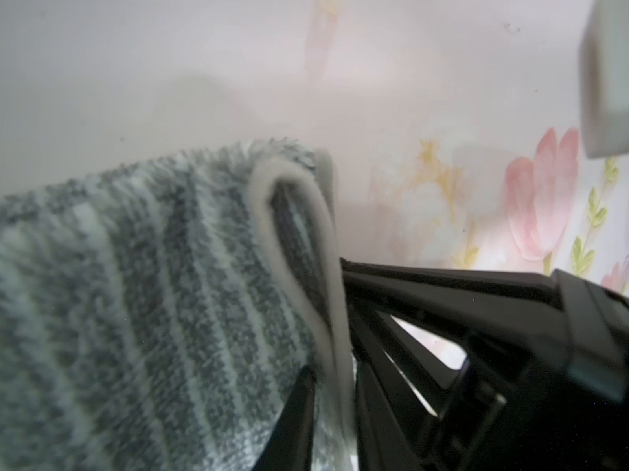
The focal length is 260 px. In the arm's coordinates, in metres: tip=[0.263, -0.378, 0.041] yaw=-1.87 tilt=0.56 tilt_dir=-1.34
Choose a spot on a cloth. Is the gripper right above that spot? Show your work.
Cloth: pixel (140, 336)
Where the gripper would land: (337, 379)
Gap right in the image ≈ -0.058 m
Gap up in the image ≈ 0.024 m
Image right, in the arm's axes = (cos(yaw), sin(yaw)) = (cos(-1.87), sin(-1.87)) = (-0.295, -0.956)
Image up, in the arm's axes = (-sin(yaw), cos(yaw)) = (0.956, -0.295)
Move = gap right × image right + gap up × image up = -0.058 × (-0.295, -0.956) + 0.024 × (0.956, -0.295) = (0.040, 0.048) m
Goal = tip + move = (0.263, -0.378) + (0.040, 0.048) = (0.303, -0.330) m
Length of the move = √(0.040² + 0.048²) = 0.062 m
Lined up (within 0.02 m)? 0.062 ≥ 0.02, so no
